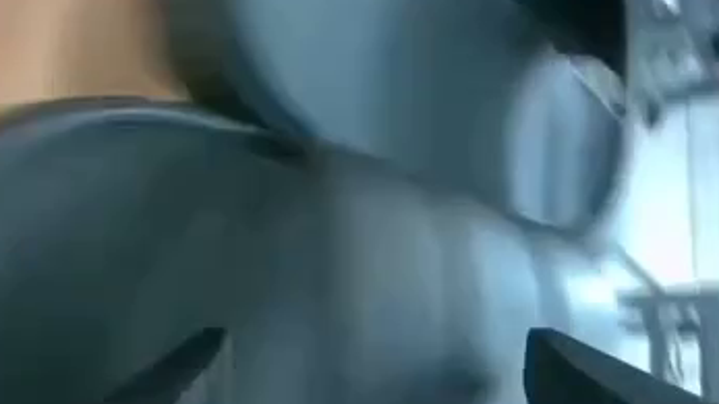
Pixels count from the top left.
Pixel column 371, row 220 has a depth from the camera of 12 cm.
In this image, the depth of pixel column 253, row 282 is roughly 11 cm.
From where the picture was taken, pixel column 344, row 239 is about 12 cm away.
A straight line from pixel column 473, row 351 to pixel column 253, row 282 would be 4 cm long.
